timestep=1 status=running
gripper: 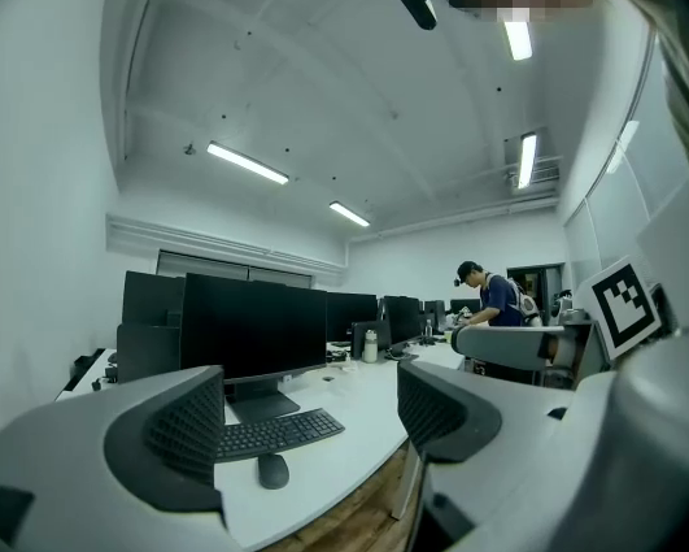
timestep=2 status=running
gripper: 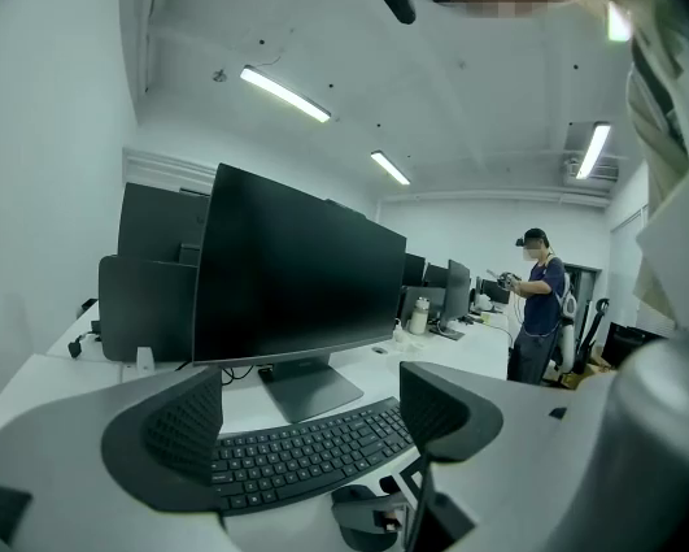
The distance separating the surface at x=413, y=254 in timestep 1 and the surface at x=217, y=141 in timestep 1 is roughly 4.4 meters.
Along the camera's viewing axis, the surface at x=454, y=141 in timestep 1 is 2.6 meters out.
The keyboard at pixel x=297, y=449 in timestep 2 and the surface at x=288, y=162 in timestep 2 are 3.8 meters apart.
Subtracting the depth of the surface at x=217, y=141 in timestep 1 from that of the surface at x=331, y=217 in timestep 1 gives 2.6 meters.
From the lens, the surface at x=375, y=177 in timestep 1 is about 3.5 meters away.
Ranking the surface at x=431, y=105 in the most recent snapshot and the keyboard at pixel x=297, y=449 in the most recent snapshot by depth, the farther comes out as the surface at x=431, y=105 in the most recent snapshot.
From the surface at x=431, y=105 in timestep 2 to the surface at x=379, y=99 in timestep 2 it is 0.8 meters.
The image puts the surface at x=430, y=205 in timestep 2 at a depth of 4.2 meters.
